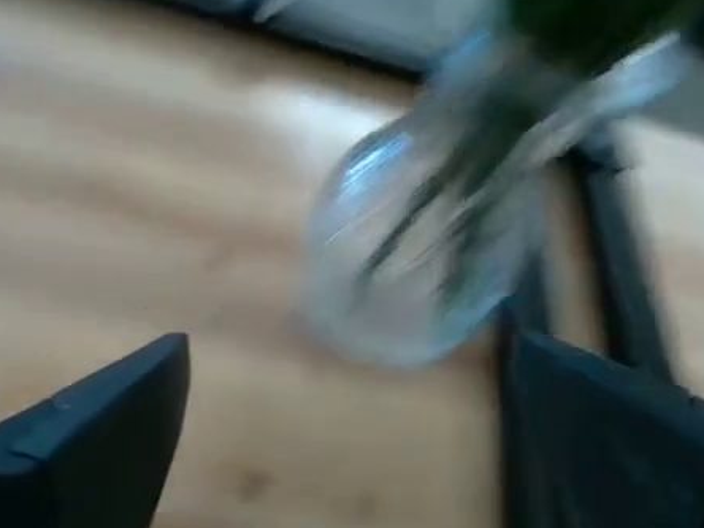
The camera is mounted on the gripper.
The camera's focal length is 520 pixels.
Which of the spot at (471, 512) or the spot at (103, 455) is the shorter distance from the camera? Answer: the spot at (103, 455)
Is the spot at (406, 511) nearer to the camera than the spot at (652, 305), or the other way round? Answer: the spot at (406, 511)
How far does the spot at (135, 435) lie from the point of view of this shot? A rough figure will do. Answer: 8 centimetres
